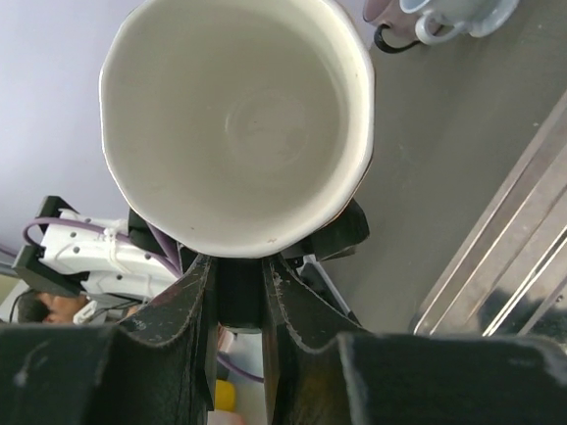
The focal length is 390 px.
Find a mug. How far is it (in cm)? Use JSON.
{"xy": [236, 77], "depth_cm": 13.7}
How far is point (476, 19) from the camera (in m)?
0.415
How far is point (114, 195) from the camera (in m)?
0.760
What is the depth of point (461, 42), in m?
0.465
